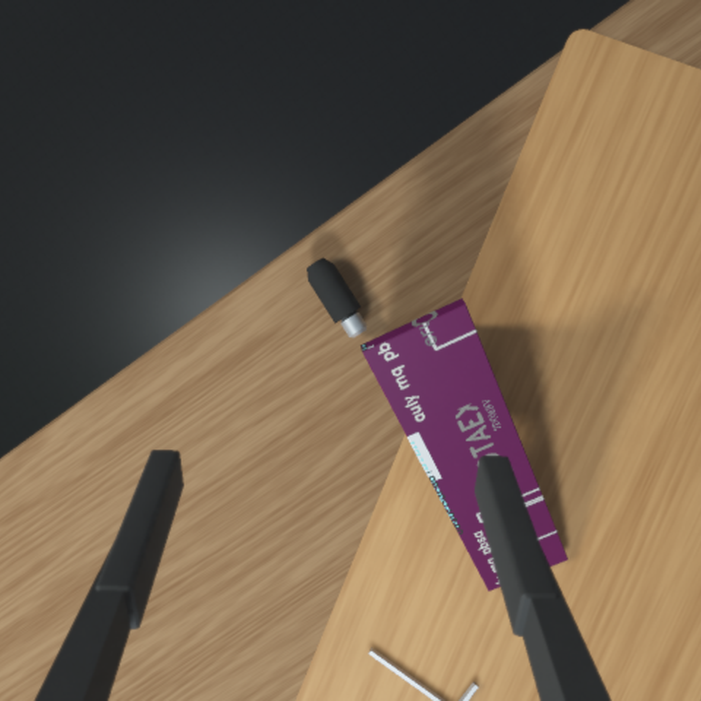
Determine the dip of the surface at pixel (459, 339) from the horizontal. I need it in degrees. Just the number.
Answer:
30
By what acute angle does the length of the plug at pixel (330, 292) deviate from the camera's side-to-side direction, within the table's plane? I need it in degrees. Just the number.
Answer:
58
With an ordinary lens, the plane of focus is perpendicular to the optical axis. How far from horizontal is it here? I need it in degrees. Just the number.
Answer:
6
